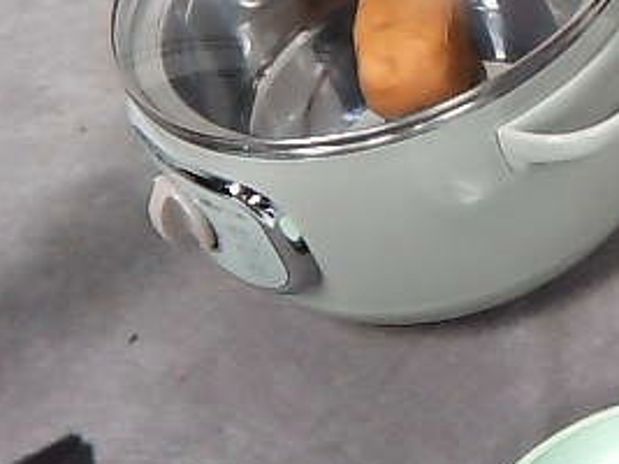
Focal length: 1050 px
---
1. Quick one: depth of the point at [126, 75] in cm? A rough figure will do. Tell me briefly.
46 centimeters.
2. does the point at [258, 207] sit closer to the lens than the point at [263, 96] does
Yep.
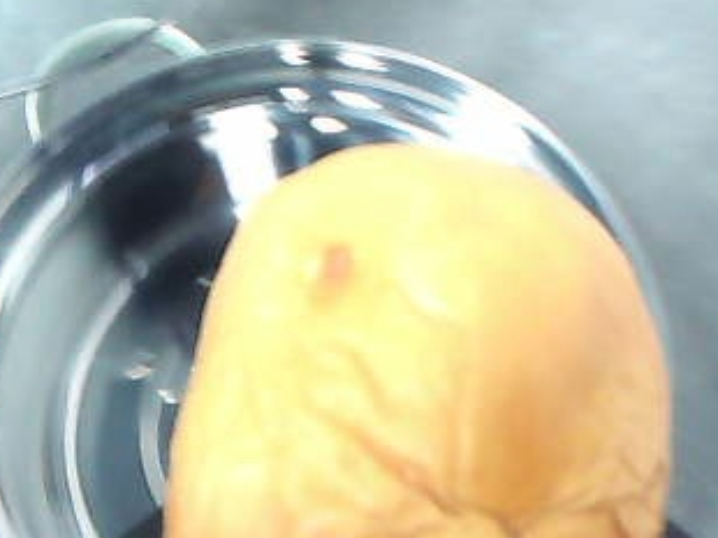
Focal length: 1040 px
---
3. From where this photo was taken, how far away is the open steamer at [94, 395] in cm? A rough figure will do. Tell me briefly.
The depth is 40 centimeters.
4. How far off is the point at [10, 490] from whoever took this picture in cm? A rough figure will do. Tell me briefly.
35 centimeters from the camera.
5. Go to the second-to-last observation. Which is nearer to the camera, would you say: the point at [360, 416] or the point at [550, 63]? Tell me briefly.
Looks like the point at [550, 63].
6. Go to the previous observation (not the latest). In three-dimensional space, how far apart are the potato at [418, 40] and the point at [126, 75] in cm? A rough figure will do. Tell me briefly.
Around 13 centimeters.
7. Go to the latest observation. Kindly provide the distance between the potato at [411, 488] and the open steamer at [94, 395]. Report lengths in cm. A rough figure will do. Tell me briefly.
Close to 34 centimeters.
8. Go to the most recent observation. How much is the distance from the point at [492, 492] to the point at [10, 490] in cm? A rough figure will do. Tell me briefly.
It's about 30 centimeters.
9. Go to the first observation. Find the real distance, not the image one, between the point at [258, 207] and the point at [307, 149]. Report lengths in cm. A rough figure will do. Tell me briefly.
~4 centimeters
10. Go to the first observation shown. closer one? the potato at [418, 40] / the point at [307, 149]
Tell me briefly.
The closer one is the point at [307, 149].
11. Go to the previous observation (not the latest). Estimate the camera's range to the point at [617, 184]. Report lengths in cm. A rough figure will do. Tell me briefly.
Estimated at 42 centimeters.
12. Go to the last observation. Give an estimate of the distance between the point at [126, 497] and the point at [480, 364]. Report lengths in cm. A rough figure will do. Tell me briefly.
That's roughly 35 centimeters.
